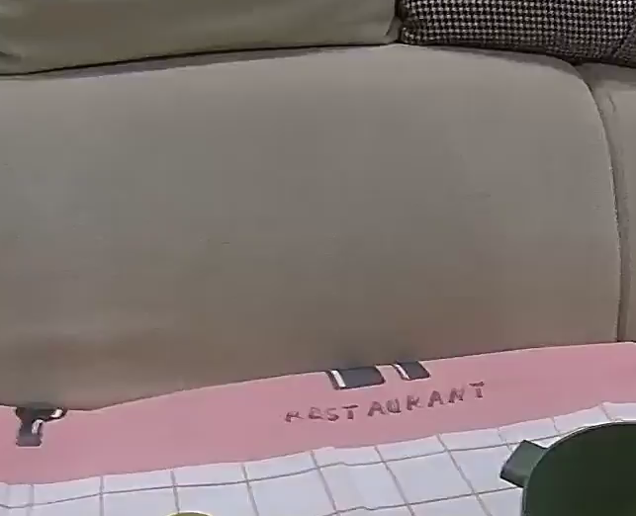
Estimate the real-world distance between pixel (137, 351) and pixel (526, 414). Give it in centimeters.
31.6 cm.
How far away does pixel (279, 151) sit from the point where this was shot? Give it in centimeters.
61.9 cm.
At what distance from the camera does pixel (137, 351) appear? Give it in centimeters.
58.8 cm.
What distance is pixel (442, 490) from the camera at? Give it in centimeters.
46.0 cm.
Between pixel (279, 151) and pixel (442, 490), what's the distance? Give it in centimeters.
30.8 cm.
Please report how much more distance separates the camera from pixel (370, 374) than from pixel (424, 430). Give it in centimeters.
8.1 cm.
